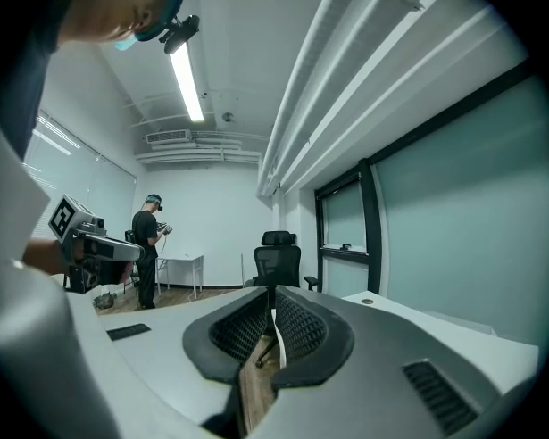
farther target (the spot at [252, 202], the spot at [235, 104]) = spot at [252, 202]
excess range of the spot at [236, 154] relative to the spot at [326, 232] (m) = 0.69
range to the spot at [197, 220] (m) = 2.56
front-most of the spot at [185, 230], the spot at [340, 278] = spot at [340, 278]
